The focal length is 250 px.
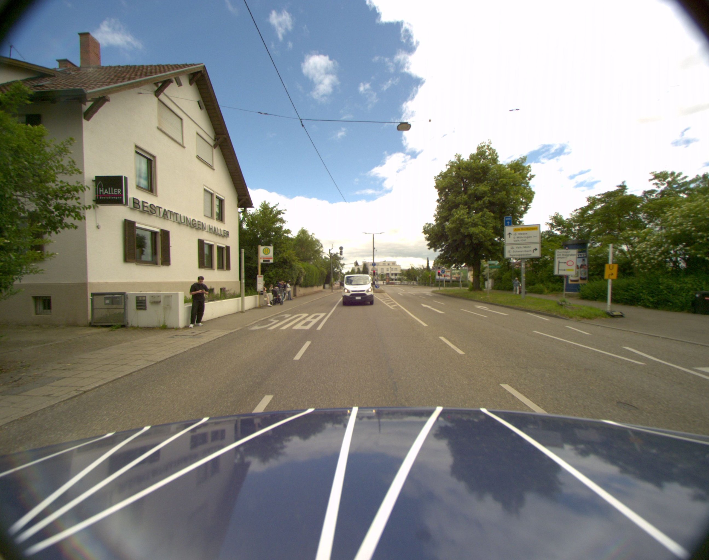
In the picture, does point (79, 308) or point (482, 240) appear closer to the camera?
point (79, 308)

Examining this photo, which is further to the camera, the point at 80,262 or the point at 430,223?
the point at 430,223

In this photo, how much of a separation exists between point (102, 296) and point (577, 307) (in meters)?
20.6

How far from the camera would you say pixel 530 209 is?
22148 mm

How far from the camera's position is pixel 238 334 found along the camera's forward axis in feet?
26.9

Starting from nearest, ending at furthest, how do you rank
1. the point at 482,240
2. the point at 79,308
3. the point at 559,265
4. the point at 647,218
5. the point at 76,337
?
1. the point at 76,337
2. the point at 79,308
3. the point at 559,265
4. the point at 647,218
5. the point at 482,240

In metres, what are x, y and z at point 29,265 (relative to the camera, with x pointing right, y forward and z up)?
(-5.28, 4.02, 0.27)

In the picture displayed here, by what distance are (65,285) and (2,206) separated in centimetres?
597

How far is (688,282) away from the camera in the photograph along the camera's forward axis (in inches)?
412

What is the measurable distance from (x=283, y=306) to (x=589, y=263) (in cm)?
2432

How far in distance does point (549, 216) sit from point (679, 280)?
48.9 feet

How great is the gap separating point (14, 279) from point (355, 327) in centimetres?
744

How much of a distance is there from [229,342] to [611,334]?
12.2m

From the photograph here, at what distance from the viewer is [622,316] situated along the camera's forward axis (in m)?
10.6

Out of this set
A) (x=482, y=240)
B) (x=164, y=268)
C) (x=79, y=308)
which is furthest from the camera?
(x=482, y=240)

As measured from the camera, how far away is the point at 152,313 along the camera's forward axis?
805 centimetres

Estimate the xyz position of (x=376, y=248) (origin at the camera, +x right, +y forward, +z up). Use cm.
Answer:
(318, 3824, 517)

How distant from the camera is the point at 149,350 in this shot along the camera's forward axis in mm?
6233

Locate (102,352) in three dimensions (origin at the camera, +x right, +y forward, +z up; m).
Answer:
(-6.12, 6.01, -1.68)

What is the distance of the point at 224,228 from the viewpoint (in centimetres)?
1627

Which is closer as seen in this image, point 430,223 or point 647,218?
point 647,218

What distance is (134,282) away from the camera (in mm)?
9836

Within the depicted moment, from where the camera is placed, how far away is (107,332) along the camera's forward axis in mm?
7996
